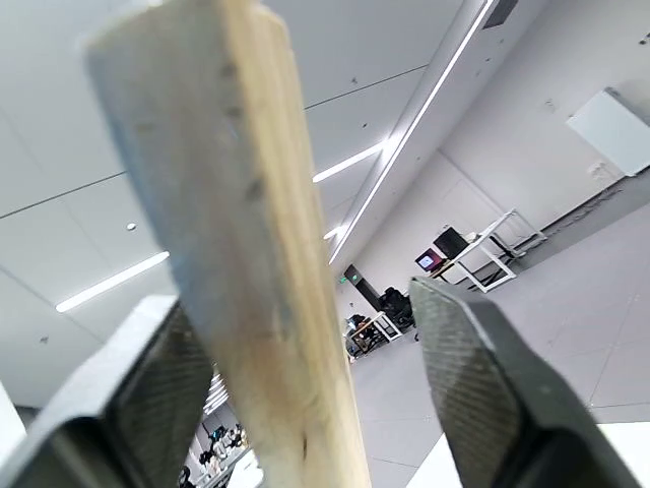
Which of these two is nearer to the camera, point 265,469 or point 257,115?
point 257,115

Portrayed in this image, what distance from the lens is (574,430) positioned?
49 mm

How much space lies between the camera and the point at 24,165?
1.60 metres

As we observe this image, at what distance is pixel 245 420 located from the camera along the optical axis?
0.231 ft

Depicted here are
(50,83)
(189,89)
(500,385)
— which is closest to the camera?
(189,89)

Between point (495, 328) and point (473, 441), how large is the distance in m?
0.03

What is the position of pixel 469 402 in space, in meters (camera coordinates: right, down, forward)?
(0.034, 0.033, 0.072)

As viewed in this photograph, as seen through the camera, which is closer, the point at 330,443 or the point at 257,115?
the point at 257,115

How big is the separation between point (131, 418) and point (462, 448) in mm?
74

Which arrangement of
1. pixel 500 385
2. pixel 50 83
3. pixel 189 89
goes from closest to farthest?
pixel 189 89 → pixel 500 385 → pixel 50 83

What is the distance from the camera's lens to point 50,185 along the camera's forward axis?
1766 millimetres

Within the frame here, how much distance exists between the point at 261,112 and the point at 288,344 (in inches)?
1.59

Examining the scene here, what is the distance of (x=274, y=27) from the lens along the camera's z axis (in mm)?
41

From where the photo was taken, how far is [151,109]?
0.138ft

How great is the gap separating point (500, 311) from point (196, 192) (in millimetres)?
70

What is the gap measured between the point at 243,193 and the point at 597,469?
0.07 meters

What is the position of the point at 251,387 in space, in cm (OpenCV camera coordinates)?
(-1.5, 2.7, 6.5)

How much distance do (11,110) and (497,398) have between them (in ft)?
6.92

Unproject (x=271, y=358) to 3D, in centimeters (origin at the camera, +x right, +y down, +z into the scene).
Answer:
(-1.0, 1.9, 6.1)

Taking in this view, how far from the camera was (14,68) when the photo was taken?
50.07 inches

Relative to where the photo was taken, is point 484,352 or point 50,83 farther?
point 50,83

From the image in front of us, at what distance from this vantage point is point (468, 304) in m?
0.07

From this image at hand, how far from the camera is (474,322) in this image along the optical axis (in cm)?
7.0
